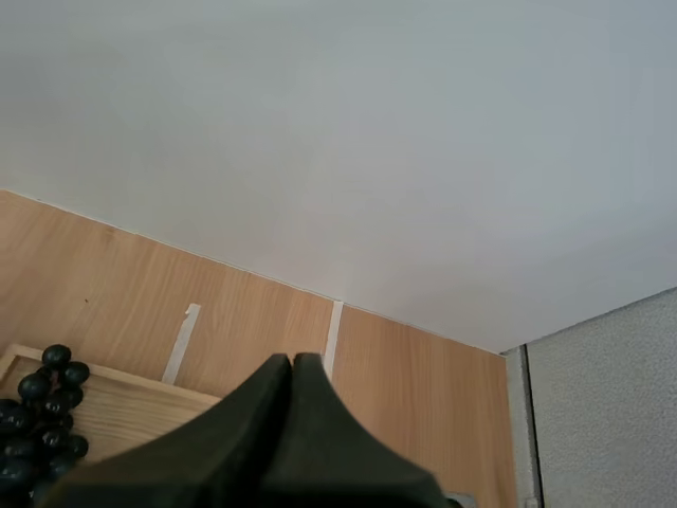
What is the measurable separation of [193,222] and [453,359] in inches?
14.85

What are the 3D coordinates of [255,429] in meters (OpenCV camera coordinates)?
(-0.015, 0.030, 0.071)

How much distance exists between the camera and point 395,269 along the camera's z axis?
1.464 ft

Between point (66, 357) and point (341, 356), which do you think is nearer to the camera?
point (66, 357)

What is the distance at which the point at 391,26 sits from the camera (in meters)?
0.229

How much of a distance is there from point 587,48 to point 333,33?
141mm

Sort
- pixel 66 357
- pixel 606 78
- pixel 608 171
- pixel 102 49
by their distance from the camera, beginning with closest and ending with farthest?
pixel 606 78, pixel 102 49, pixel 608 171, pixel 66 357

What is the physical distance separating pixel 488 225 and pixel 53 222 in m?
0.439

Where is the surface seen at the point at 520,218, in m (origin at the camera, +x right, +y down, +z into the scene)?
(0.153, -0.034, 0.348)

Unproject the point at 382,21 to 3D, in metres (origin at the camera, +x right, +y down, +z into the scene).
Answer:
(0.023, -0.132, 0.227)

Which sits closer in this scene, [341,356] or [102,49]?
[102,49]

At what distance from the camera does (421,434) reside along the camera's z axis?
1.599 ft

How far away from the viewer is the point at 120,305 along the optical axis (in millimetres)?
418

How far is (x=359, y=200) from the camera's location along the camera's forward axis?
35.9 cm

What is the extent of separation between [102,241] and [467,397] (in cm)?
48.0

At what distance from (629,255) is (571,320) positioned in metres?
0.140

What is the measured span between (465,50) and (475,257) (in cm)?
21.8

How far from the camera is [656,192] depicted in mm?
302

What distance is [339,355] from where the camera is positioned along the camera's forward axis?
493 mm

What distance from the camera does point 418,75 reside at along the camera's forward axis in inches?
9.90

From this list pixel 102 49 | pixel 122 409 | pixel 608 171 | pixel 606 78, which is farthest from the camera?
pixel 122 409

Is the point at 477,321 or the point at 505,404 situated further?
the point at 505,404

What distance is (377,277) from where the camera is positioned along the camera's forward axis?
1.524 feet
